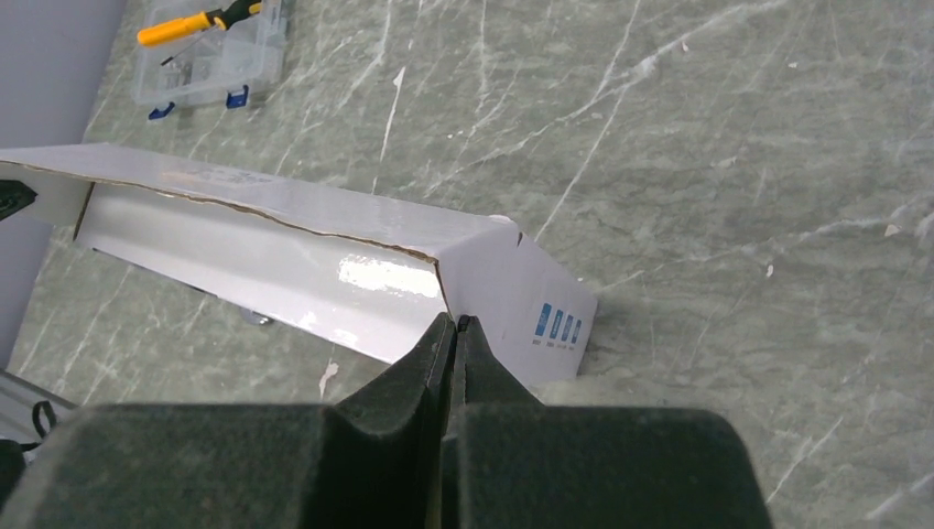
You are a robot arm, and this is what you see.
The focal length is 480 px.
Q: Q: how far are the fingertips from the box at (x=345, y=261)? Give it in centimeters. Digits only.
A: 7.0
